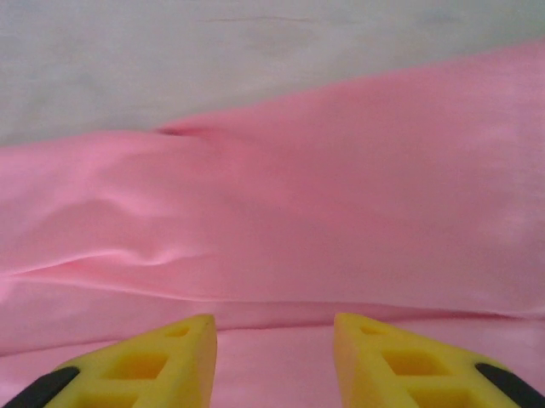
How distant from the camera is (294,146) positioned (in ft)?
0.515

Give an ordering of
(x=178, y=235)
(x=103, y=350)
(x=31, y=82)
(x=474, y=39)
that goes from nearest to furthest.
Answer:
(x=103, y=350), (x=474, y=39), (x=178, y=235), (x=31, y=82)

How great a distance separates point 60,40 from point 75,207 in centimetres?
9.5

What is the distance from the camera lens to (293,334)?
6.30 inches

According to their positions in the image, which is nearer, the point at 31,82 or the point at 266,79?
the point at 266,79

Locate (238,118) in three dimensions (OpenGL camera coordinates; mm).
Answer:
(-15, 42, -163)

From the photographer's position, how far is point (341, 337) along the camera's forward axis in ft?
0.274

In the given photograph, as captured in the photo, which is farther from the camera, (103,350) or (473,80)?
(473,80)

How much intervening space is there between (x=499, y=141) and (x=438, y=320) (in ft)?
0.261

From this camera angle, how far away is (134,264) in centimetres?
18.0

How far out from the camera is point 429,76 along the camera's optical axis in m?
0.141

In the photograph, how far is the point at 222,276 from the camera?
0.550ft

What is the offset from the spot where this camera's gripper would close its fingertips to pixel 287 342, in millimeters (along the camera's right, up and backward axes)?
(8, -31, -68)

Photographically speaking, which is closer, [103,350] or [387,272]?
[103,350]

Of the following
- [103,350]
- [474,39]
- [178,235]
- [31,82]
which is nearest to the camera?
[103,350]

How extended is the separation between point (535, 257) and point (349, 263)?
73mm

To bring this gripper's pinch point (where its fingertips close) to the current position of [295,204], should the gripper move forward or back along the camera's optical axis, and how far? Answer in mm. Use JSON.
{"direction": "forward", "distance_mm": 65}

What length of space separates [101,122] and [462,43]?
0.589 feet

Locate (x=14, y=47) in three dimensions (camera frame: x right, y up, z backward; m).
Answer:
(-0.149, 0.093, -0.195)

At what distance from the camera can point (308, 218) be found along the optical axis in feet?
0.512

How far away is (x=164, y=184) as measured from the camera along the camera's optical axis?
17.4 centimetres

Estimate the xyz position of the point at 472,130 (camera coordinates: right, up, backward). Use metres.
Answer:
(0.085, 0.031, -0.138)

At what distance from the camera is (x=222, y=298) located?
0.168 metres

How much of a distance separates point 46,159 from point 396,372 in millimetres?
208

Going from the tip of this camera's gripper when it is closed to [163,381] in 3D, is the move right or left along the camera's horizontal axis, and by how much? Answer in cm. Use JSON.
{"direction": "left", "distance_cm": 2.0}

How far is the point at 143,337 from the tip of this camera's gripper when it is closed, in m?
0.035

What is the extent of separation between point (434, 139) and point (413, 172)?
0.63 inches
